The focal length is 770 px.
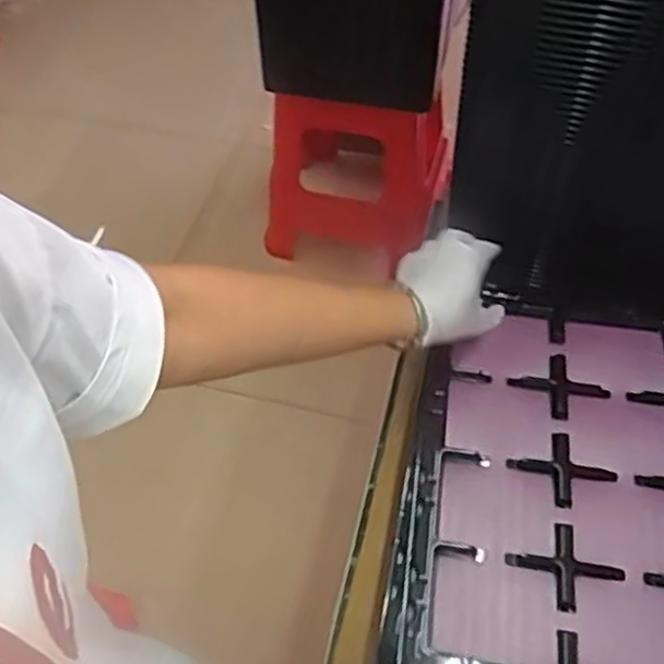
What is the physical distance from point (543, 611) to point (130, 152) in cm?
212.0

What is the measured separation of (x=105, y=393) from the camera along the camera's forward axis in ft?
1.32

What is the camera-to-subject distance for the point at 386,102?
147.1 cm

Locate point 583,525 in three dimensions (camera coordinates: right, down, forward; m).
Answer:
(0.200, 0.154, 0.620)

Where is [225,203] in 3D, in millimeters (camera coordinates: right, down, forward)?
(-335, -405, 2384)

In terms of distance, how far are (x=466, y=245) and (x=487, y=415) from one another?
0.16 m

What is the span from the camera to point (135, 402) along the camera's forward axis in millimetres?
420

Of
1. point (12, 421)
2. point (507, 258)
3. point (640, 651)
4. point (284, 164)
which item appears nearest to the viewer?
point (12, 421)

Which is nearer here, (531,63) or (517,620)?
(517,620)

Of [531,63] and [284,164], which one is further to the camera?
[284,164]

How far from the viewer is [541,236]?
3.086ft

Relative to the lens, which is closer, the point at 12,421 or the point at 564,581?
the point at 12,421

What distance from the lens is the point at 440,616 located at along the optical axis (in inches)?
22.85

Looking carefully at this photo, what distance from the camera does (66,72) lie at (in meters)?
2.37

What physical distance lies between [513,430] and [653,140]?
332mm

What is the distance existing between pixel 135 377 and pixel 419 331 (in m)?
0.29

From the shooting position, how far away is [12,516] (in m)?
0.28

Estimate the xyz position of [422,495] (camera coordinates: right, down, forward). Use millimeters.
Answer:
(74, 134, 640)

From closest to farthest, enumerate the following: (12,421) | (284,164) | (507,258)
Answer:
(12,421) < (507,258) < (284,164)

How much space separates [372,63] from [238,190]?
99.2 centimetres

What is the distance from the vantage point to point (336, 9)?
138.9cm

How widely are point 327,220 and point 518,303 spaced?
104.4cm

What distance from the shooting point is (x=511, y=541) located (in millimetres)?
615
